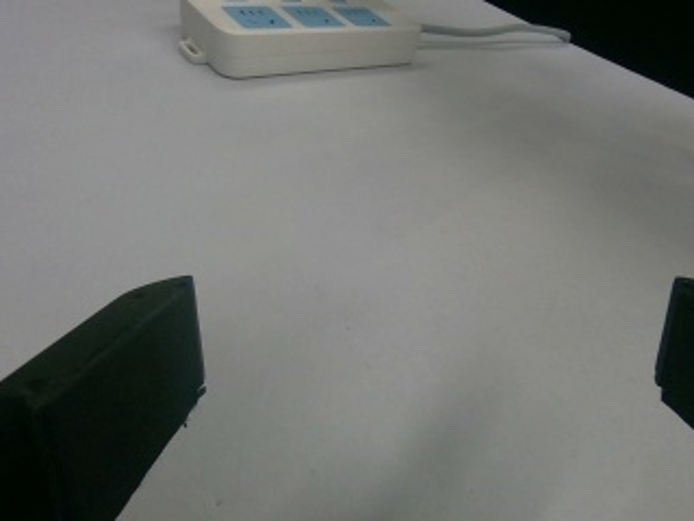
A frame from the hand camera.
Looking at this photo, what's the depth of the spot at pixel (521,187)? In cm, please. I'd say 27.8 centimetres.
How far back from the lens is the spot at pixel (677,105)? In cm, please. Approximately 44.8 centimetres.
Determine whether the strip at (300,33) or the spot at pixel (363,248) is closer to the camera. Closer: the spot at pixel (363,248)
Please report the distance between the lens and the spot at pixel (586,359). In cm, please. The depth is 19.4 centimetres.
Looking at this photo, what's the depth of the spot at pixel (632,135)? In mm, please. Its depth is about 369 millimetres.
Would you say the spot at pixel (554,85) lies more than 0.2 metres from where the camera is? yep
